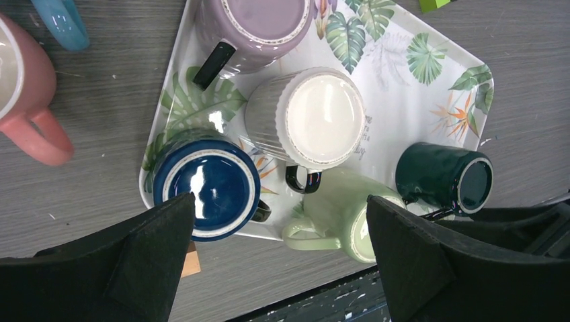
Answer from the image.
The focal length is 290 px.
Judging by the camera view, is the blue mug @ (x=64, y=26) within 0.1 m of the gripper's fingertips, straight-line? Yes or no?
No.
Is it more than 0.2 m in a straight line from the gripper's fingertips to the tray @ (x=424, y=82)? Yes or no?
Yes.
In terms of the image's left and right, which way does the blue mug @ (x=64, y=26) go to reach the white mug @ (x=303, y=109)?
Right.
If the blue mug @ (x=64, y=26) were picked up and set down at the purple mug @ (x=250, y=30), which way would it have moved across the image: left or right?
Right.
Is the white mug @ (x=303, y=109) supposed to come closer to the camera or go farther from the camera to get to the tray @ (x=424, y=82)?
Farther.
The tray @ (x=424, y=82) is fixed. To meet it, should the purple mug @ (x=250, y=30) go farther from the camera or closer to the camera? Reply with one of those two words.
Farther.
